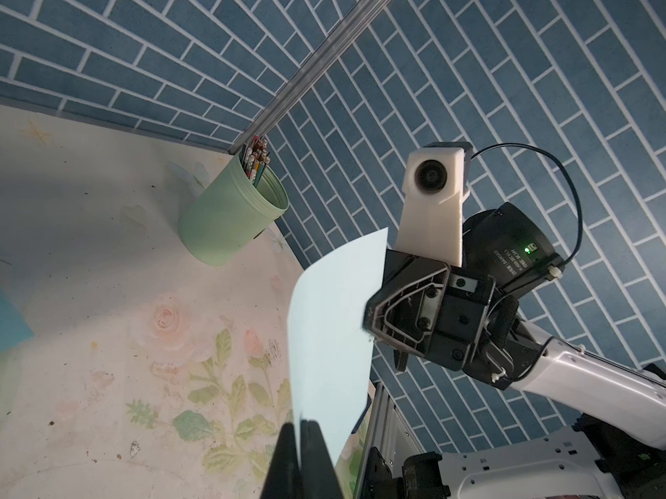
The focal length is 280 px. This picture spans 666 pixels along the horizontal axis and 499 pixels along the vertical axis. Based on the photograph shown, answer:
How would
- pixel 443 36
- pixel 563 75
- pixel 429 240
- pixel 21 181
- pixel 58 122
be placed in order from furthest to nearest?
pixel 443 36, pixel 563 75, pixel 58 122, pixel 21 181, pixel 429 240

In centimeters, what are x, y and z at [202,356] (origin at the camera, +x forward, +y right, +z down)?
(35.4, -17.8, 13.6)

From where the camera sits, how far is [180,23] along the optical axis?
1.313ft

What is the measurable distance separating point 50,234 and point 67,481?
228mm

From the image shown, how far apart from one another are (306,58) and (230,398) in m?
0.670

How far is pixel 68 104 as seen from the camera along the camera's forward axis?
37.7cm

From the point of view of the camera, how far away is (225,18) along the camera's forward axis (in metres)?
0.442

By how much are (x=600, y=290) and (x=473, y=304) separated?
0.594 m

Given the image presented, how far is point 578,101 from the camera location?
57.0cm

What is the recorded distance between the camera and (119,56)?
0.377 meters

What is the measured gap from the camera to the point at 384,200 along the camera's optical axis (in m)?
0.693

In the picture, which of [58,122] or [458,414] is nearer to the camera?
[58,122]

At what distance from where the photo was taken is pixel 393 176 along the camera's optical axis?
2.226 ft

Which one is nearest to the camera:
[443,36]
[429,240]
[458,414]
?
[429,240]

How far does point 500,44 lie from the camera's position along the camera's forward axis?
588mm

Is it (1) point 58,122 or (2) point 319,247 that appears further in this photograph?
(2) point 319,247

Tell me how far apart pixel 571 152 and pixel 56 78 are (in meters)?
0.838

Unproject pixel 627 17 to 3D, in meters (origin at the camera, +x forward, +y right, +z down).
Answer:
(0.539, 0.472, -0.350)

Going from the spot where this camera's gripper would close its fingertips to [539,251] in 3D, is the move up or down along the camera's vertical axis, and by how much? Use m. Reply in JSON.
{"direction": "up", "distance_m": 0.054}

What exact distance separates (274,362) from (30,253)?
1.141 ft

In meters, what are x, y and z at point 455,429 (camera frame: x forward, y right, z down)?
(0.731, 0.311, 0.434)

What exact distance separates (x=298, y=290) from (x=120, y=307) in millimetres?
320

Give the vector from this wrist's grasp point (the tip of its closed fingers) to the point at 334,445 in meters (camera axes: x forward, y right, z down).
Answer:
(0.037, 0.011, 0.031)

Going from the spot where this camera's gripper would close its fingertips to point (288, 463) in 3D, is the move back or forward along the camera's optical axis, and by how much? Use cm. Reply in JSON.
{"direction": "back", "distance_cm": 2.3}

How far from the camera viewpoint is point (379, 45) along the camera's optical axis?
644mm

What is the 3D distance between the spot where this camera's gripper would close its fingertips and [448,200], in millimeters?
158

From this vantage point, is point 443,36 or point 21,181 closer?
point 21,181
